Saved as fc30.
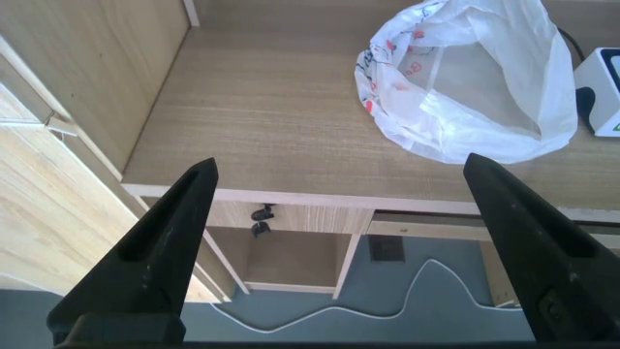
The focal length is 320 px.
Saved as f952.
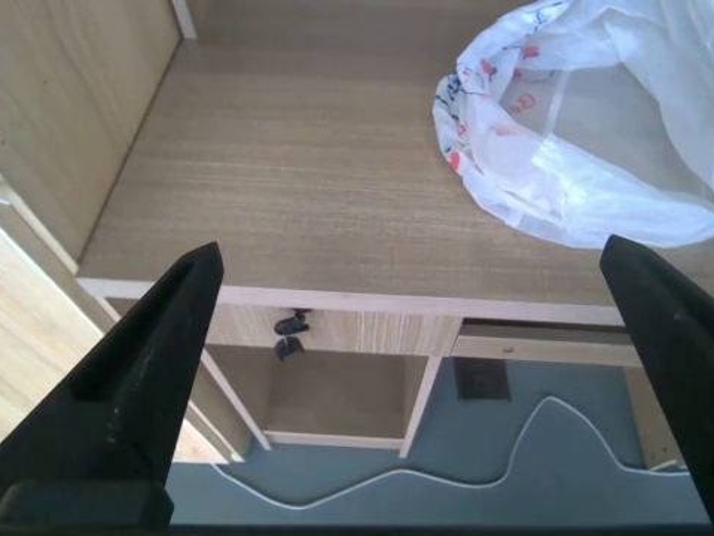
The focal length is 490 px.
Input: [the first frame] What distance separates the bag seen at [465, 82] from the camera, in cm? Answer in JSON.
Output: {"value_cm": 48.9}
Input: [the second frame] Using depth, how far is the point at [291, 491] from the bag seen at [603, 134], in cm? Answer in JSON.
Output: {"value_cm": 82.8}
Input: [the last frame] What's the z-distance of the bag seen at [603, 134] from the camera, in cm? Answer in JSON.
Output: {"value_cm": 48.3}
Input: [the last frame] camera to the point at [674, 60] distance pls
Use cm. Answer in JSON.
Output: {"value_cm": 46.4}
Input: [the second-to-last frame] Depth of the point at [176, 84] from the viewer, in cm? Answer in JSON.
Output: {"value_cm": 47.3}
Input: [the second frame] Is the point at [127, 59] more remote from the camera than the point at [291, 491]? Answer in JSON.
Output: {"value": false}
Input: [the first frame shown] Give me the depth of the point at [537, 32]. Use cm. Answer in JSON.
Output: {"value_cm": 41.7}
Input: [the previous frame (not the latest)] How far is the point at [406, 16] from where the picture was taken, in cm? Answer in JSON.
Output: {"value_cm": 48.8}
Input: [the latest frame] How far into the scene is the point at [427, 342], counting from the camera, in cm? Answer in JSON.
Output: {"value_cm": 48.7}
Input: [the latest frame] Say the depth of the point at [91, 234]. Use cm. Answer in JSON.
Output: {"value_cm": 41.5}
